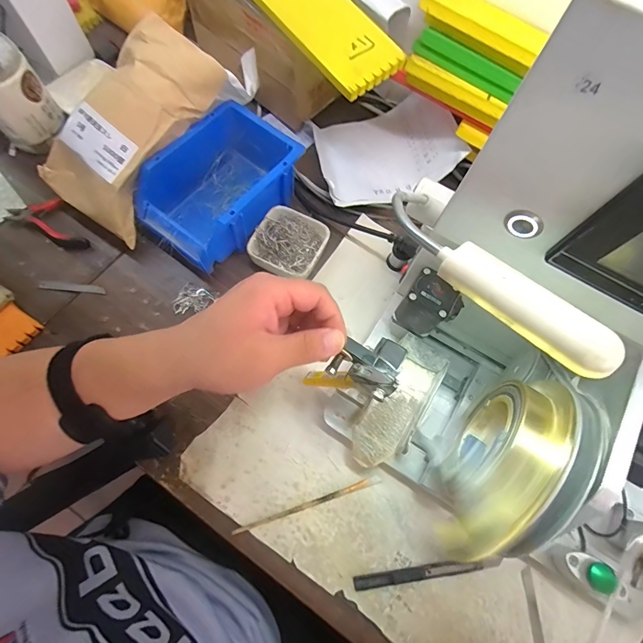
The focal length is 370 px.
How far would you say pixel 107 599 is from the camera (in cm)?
31.9

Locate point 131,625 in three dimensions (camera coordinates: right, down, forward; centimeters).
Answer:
(-15.7, 25.1, 30.7)

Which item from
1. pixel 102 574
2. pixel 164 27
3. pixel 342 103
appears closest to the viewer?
pixel 102 574

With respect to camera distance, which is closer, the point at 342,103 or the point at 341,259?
the point at 341,259

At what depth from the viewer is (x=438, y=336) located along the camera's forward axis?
42.8 cm

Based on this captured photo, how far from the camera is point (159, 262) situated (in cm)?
45.6

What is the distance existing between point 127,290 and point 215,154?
0.201 metres

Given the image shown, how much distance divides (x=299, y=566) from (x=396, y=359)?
226mm

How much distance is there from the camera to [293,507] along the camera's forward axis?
0.375m

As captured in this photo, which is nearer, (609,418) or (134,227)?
(609,418)

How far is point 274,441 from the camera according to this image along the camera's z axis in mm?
392

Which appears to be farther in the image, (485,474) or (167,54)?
(167,54)

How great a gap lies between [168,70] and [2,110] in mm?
218

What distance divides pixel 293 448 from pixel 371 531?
11.2 cm

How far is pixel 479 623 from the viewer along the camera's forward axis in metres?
0.352

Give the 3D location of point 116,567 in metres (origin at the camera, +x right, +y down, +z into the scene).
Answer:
(-0.190, 0.228, 0.345)

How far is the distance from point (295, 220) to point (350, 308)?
0.421 ft

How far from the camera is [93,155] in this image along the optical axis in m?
0.401

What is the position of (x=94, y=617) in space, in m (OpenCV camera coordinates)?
(-0.181, 0.236, 0.297)

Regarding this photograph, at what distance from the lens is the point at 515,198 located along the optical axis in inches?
8.48

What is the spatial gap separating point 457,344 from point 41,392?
0.391m

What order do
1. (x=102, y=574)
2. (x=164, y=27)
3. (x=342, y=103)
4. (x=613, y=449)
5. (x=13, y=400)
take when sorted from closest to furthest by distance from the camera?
1. (x=613, y=449)
2. (x=13, y=400)
3. (x=102, y=574)
4. (x=164, y=27)
5. (x=342, y=103)

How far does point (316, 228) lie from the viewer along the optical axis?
460 mm
